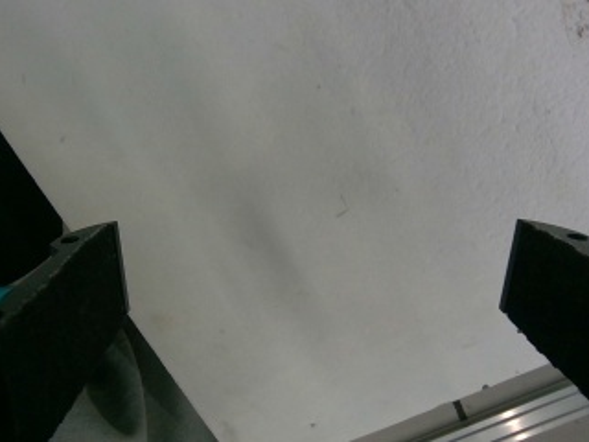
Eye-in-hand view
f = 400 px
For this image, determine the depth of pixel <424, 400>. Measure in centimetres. 18.9 centimetres
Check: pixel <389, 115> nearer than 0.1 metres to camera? Nope
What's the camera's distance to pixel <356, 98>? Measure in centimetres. 14.8 centimetres
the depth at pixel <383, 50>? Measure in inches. 5.7 inches
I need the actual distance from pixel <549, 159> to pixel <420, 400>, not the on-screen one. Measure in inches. 4.6 inches
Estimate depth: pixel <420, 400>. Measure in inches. 7.4 inches
